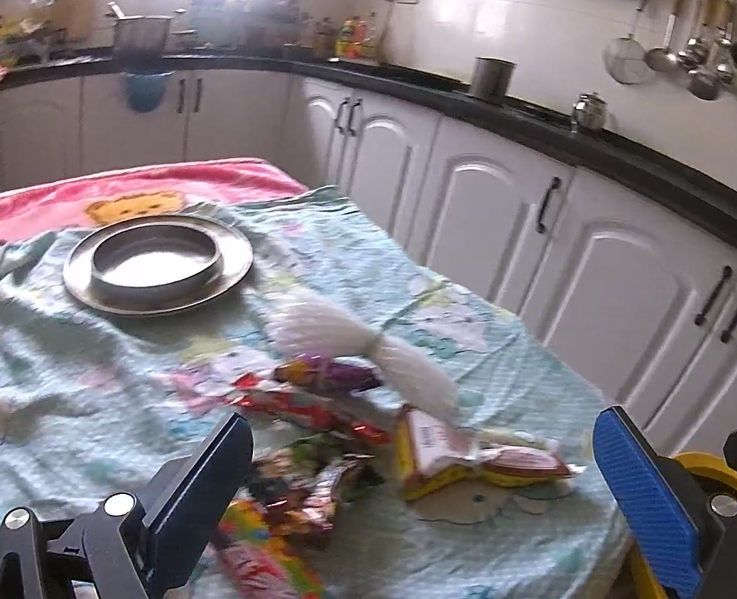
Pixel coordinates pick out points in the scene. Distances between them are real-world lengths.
- Checking: how far is point [410, 331] from point [672, 5]? Reply in plain English.
- Measured in 3D, the distance from point [410, 331] to point [672, 5] is 137.4 cm.
- Does point [672, 5] appear deeper in the image than point [693, 222]? Write 1 for yes and 0 for no.
- 1
- How far away does point [410, 331] sit from the point where this was shot? Reply in plain English.
- Point [410, 331] appears at a camera distance of 38.6 cm.
- how far past point [397, 447] is point [214, 20], depth-wise
Reply in plain English.
- With point [397, 447] set to zero depth, point [214, 20] sits at 132.0 cm.
- Give the depth of point [440, 439] relative to the camera. Reply in plain English.
- The distance from the camera to point [440, 439] is 24.3 cm.
- Please report the distance between the lens and point [651, 286]. Reply in plain English.
- The estimated depth of point [651, 286] from the camera is 67.2 cm.
- I'm wondering how far point [440, 439] is from point [693, 222]. Reply in plain English.
- Taking depth into account, point [693, 222] and point [440, 439] are 66.6 cm apart.
